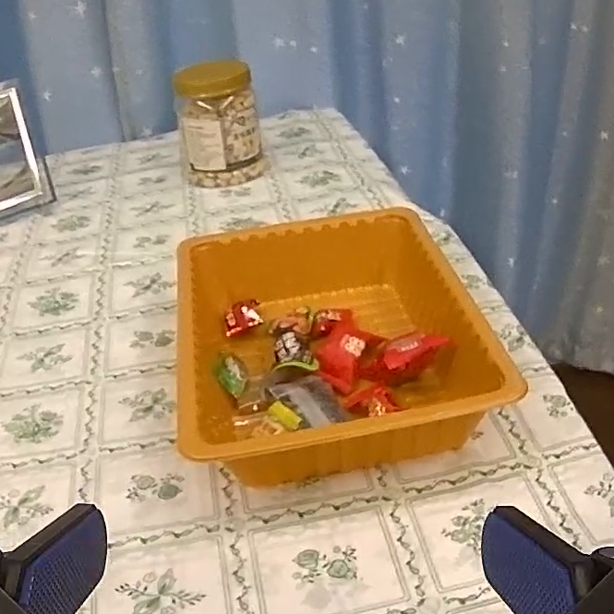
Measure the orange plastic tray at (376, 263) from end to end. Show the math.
Physical span ≈ 21.7 cm
Opposite edges: (177, 370), (485, 320)
Span in pixels = √((485 − 177)² + (370 − 320)²) = 312 px
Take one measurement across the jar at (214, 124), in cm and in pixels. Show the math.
Physical span ≈ 9.5 cm
Opposite edges: (180, 131), (256, 117)
Span in pixels = √((256 − 180)² + (131 − 117)²) = 77 px
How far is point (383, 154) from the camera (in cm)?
121.3
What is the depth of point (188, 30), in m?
1.02
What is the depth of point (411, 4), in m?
1.05
